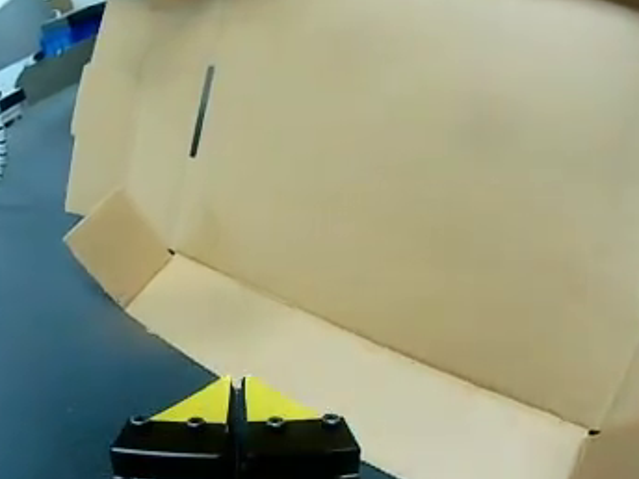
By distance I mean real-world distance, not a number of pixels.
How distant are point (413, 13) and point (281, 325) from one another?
0.126m

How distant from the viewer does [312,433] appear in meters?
0.079

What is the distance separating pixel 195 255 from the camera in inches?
6.84

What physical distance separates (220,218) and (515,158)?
0.121 metres

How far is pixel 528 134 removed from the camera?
0.110 meters

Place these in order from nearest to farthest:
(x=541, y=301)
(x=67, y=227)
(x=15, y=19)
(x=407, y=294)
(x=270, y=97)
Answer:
(x=541, y=301), (x=407, y=294), (x=270, y=97), (x=67, y=227), (x=15, y=19)

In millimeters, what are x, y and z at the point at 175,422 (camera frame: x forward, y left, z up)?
(77, 31, -42)

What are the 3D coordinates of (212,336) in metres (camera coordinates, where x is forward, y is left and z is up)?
(0.142, 0.040, -0.037)

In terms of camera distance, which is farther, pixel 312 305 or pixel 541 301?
pixel 312 305

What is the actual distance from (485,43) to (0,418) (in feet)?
0.749

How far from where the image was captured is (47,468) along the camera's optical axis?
92 millimetres

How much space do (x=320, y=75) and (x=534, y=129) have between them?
0.266 feet

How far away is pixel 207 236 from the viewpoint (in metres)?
0.170

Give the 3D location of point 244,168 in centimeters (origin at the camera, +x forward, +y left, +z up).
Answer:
(16.0, 3.1, 3.0)

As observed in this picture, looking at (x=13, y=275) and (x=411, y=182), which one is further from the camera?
(x=13, y=275)

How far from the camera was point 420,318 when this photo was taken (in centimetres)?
12.9

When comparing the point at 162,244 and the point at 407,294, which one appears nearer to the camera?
the point at 407,294

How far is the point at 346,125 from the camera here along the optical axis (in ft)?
0.452

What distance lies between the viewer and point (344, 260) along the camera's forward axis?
0.142 m

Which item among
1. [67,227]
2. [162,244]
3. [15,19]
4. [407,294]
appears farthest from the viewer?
[15,19]

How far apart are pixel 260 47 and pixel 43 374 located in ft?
0.552

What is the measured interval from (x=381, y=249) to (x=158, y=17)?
0.167 metres

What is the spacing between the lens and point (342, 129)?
0.455ft
